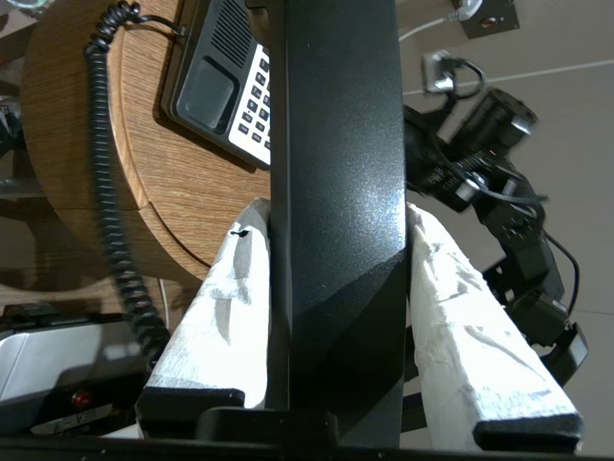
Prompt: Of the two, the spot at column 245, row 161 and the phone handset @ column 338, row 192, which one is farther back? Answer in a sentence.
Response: Between the spot at column 245, row 161 and the phone handset @ column 338, row 192, the object deeper in the scene is the spot at column 245, row 161.

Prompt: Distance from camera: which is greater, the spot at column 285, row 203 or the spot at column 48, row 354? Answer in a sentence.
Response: Of the spot at column 285, row 203 and the spot at column 48, row 354, the more remote from the camera is the spot at column 48, row 354.

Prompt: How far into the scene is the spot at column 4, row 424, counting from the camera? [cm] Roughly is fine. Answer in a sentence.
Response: The spot at column 4, row 424 sits 56cm from the camera.

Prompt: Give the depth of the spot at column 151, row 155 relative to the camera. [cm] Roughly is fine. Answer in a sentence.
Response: From the lens, the spot at column 151, row 155 is about 37cm away.

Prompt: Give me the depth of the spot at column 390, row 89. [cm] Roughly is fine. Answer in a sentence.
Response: The distance from the camera to the spot at column 390, row 89 comes out to 10cm.

